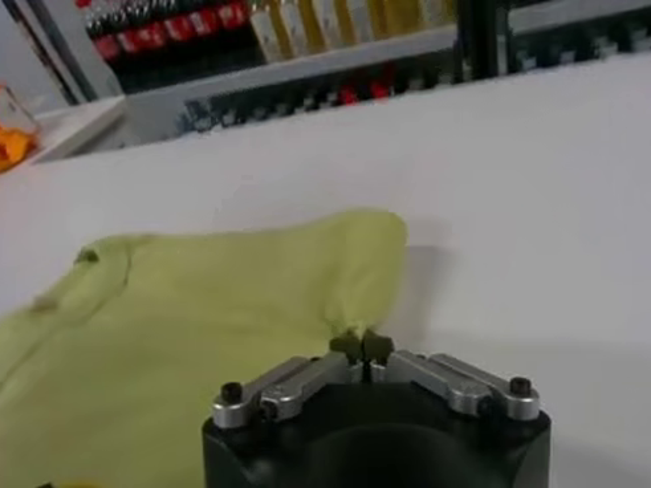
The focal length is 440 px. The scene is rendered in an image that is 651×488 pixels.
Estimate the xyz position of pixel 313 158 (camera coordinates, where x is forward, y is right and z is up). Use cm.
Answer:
(43.0, -1.1, 8.3)

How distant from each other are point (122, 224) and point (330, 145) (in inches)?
8.62

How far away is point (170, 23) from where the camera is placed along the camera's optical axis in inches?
40.50

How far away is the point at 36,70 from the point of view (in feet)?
6.216

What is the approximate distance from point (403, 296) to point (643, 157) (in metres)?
0.199

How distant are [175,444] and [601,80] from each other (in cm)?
44.1

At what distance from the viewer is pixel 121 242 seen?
14.36 inches

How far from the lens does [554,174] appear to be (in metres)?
0.305

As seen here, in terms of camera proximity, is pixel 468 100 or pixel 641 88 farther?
pixel 468 100

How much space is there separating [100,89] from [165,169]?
1658mm

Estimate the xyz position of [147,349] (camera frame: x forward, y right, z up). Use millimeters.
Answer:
(272, -107, -64)

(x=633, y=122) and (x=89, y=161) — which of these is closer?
(x=633, y=122)

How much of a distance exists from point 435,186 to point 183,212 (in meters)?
0.236

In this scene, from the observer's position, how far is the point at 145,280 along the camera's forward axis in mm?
327

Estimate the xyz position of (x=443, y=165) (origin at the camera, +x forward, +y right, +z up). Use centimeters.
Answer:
(35.5, 9.7, 6.4)

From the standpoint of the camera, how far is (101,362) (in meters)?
0.270

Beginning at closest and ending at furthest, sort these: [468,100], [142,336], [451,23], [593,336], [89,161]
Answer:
[593,336]
[142,336]
[468,100]
[89,161]
[451,23]

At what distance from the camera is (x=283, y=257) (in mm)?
295

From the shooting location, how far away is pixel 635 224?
0.813 feet

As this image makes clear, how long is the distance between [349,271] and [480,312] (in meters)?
0.080

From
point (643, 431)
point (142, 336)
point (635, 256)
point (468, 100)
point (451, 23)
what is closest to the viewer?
point (643, 431)

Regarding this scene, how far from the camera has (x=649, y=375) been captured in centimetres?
18.3

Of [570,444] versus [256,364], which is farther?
[256,364]
